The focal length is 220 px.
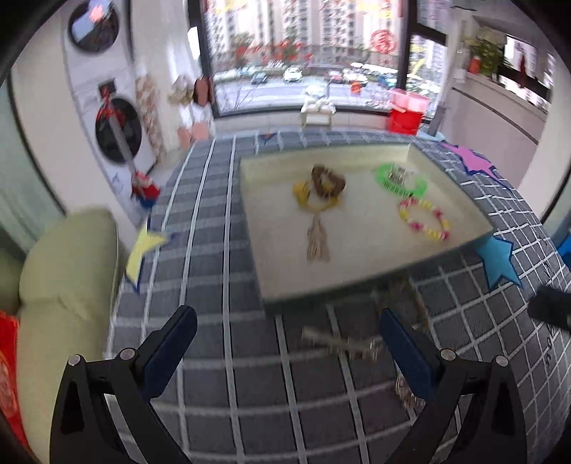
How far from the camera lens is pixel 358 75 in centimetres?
146.2

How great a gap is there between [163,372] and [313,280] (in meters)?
0.144

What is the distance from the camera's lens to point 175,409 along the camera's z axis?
0.386ft

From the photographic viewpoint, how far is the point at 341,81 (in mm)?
1530

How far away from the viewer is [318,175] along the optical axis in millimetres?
263

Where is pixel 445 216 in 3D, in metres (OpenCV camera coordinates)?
(0.210, -0.037, 0.237)

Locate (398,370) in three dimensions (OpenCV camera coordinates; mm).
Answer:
(86, 98, 135)

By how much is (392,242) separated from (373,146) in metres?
0.176

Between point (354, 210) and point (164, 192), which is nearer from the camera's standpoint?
point (354, 210)

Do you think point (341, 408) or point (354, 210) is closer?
point (341, 408)

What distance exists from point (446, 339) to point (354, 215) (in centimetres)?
16.3

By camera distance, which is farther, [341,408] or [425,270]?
[425,270]

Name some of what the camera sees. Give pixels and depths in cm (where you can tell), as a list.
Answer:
- yellow star [143, 253]: 21.8 cm
- cream tray [357, 264]: 19.7 cm
- yellow ring [302, 192]
- pale green cushion [68, 271]
- tassel [317, 239]: 21.4 cm
- green bangle [400, 179]

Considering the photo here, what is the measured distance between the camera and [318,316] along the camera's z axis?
0.170m

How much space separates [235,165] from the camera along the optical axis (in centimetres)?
32.4

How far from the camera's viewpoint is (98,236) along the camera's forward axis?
1.150 feet

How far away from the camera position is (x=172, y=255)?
0.216m

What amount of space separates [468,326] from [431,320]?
4.7cm
